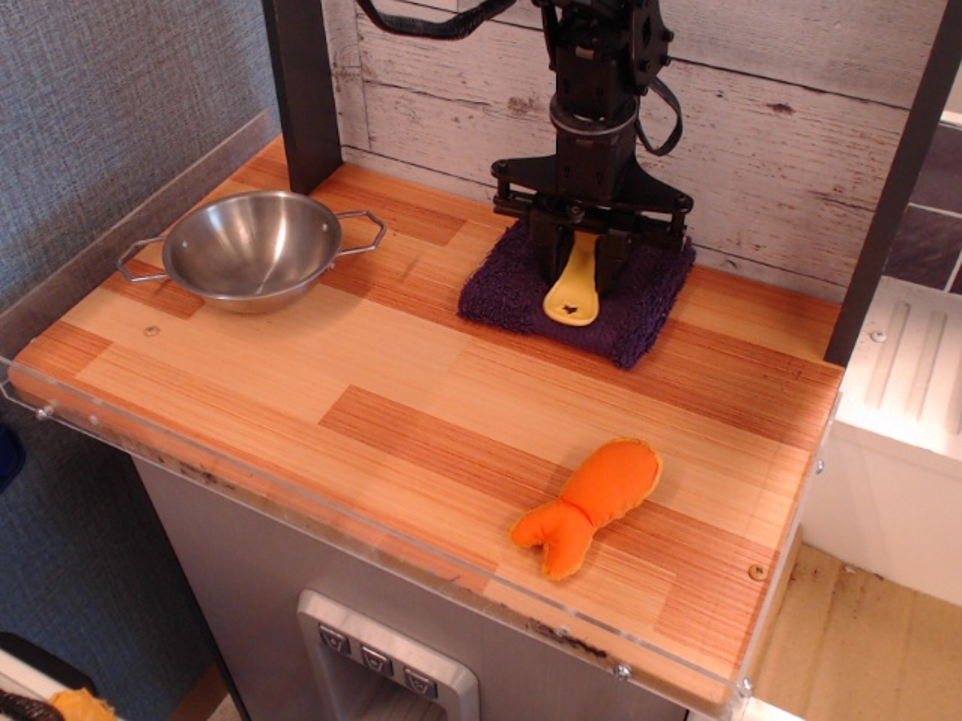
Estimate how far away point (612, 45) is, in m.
0.389
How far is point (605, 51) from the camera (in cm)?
38.6
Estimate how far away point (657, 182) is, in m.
0.451
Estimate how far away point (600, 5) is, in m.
0.340
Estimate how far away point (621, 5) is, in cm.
35.4
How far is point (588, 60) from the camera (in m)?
0.389
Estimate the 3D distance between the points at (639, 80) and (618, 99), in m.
0.013
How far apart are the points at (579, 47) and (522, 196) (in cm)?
10.2
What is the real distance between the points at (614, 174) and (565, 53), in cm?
6.5
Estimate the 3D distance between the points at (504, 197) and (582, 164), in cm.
5.9
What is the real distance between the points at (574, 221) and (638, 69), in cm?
9.9
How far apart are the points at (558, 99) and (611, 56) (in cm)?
3.6
